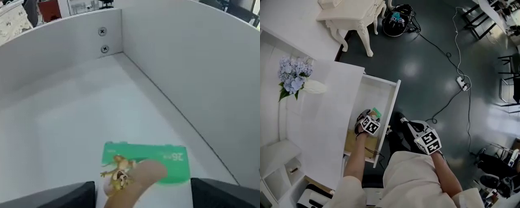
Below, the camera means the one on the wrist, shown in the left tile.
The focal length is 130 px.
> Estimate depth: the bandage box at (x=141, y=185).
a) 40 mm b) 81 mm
b) 81 mm
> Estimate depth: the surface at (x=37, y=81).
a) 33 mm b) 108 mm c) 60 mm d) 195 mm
d) 195 mm
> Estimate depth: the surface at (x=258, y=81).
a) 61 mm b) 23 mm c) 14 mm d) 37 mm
a) 61 mm
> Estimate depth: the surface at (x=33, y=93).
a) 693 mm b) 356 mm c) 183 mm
c) 183 mm
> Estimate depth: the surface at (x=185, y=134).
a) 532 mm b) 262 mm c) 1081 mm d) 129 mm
d) 129 mm
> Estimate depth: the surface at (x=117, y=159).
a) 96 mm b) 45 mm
a) 96 mm
